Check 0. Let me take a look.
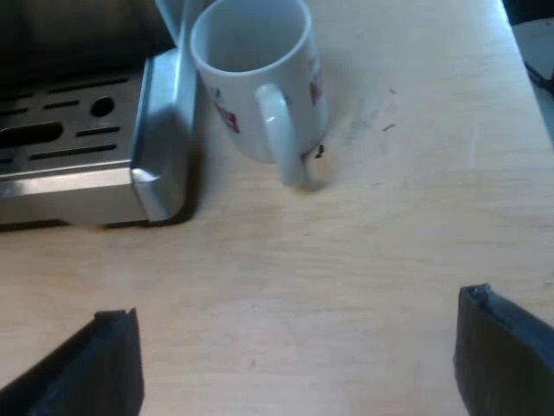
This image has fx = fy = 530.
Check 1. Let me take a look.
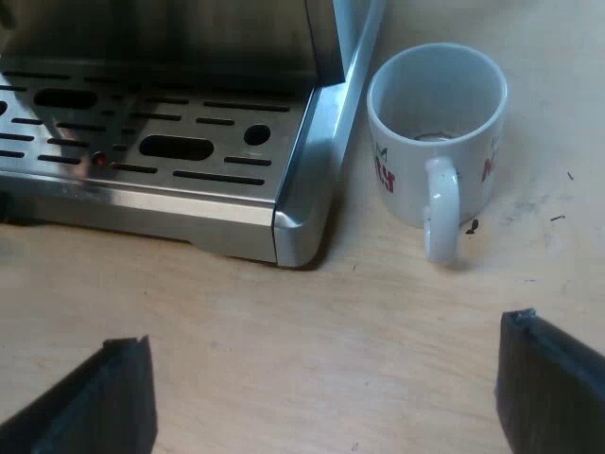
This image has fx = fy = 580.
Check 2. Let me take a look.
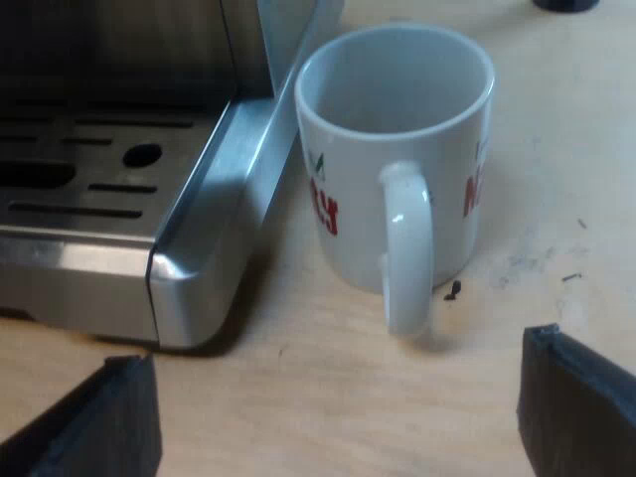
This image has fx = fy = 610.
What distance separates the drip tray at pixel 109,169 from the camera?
291 mm
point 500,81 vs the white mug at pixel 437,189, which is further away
Point 500,81
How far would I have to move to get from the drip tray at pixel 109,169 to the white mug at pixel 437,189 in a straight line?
155 mm
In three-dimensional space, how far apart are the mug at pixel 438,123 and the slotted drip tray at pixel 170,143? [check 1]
193 mm
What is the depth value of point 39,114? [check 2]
331 mm
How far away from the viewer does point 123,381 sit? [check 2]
101 mm
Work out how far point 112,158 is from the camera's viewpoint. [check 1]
414 mm
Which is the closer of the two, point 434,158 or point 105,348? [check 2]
Point 434,158
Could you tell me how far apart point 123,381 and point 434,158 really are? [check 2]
165 mm
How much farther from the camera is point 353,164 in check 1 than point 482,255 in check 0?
106 mm
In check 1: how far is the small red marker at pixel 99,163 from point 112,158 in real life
10 mm
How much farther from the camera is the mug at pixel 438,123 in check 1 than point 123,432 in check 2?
316 mm
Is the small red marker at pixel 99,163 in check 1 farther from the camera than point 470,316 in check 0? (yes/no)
Yes
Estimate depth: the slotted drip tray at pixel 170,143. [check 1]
418 mm
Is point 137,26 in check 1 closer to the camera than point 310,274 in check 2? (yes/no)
No
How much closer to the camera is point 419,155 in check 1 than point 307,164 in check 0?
65 mm
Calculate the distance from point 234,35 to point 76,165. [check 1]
146 mm
